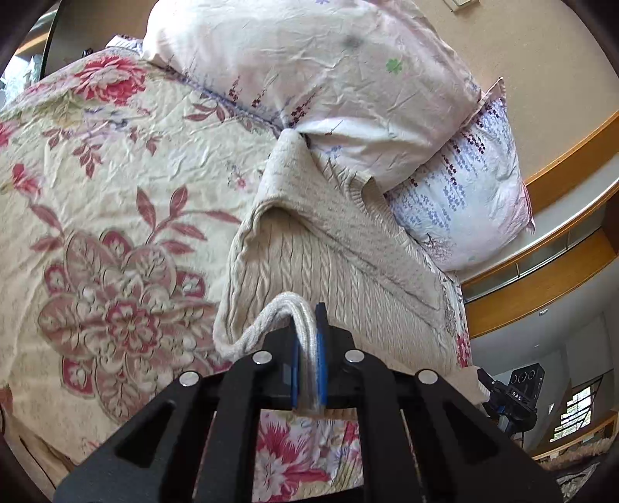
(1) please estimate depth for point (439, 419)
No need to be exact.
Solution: Depth: 5 cm.
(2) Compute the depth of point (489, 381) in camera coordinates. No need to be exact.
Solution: 26 cm or so.
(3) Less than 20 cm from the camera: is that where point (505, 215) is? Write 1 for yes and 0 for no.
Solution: 0
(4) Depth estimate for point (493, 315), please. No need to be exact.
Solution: It's roughly 136 cm from the lens.
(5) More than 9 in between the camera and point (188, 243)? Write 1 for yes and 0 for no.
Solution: 0
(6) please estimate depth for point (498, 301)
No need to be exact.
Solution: Close to 136 cm.
